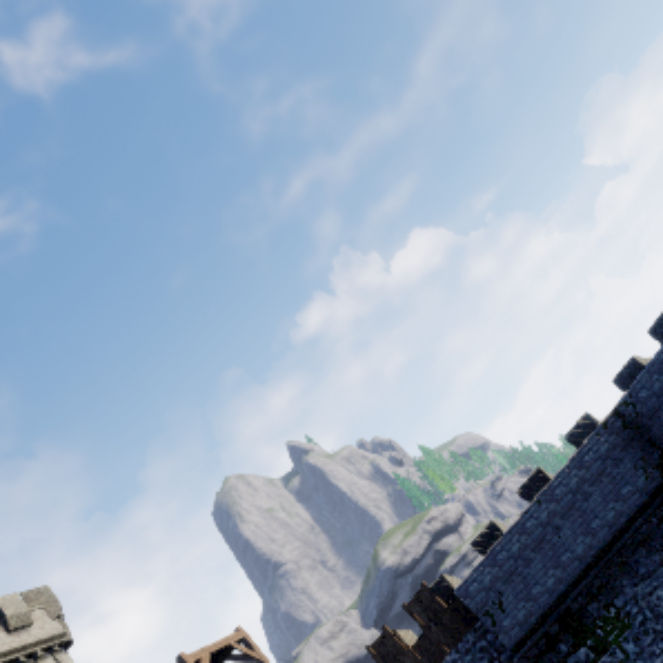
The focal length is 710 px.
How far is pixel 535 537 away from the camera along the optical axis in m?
22.8

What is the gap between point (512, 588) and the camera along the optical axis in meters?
22.9

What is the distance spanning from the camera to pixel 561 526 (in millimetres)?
22465

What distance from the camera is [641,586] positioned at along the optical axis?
2163cm

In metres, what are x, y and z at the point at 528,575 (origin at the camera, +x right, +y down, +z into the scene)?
(6.57, 7.96, 22.72)

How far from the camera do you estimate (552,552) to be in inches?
885

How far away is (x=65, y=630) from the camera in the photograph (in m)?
38.3

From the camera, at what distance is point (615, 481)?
21943 millimetres

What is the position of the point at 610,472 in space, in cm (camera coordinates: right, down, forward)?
(910, 454, 2205)

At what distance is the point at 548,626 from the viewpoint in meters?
22.3

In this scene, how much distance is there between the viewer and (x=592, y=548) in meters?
22.0
